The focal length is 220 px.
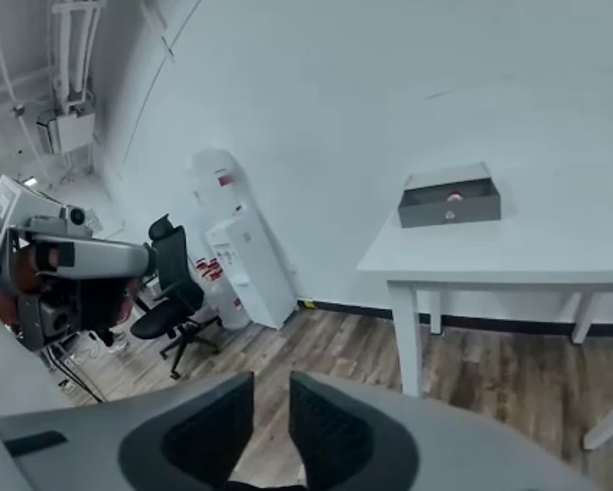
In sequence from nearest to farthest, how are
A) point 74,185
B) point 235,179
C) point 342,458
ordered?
point 342,458
point 235,179
point 74,185

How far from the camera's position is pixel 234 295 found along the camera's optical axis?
148.6 centimetres

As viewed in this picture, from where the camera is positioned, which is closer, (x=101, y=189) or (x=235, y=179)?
(x=235, y=179)

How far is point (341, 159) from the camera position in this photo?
0.929 meters

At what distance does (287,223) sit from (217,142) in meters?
0.669

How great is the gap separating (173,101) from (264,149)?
0.844 metres

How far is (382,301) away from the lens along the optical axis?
3.864ft

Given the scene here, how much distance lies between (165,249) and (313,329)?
1250mm

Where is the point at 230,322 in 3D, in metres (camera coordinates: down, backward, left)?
(0.587, -1.518, 0.574)

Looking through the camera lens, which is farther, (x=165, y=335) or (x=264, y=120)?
(x=165, y=335)

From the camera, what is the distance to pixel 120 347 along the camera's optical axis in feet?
5.883

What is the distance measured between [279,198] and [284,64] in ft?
2.169

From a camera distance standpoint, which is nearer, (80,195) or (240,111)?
(240,111)

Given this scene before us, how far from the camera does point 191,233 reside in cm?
194.1

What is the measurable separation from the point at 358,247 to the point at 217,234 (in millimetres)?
789

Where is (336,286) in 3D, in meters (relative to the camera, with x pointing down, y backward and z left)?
(0.247, -1.309, -0.186)

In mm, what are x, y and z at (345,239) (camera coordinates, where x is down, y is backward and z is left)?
(-34, -1118, -199)

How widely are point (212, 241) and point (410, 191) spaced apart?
1097mm

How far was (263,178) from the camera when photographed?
3.896 feet

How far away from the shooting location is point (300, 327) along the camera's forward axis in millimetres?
1378

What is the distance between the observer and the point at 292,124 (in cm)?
95.0

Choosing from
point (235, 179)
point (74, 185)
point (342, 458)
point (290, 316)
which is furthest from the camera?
point (74, 185)

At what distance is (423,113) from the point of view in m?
0.683
